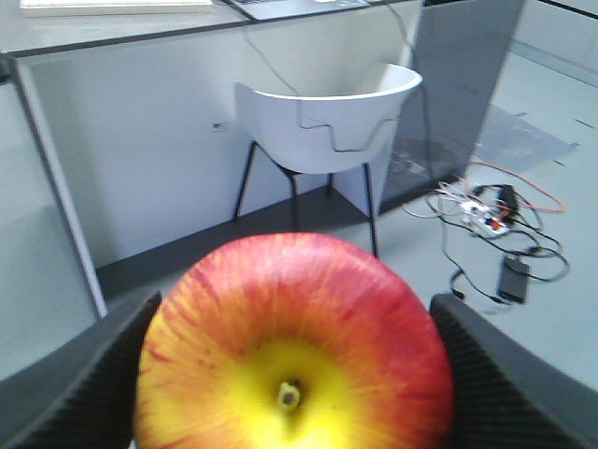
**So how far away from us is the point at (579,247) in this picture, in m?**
About 1.987 m from the camera.

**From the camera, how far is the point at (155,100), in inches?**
The depth is 56.8 in.

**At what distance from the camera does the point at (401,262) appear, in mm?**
It's 1855 mm away.

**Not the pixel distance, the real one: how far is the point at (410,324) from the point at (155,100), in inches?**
57.8 in or so.

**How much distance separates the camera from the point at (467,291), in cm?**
That's 175.6 cm.

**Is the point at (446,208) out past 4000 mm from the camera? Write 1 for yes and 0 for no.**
0

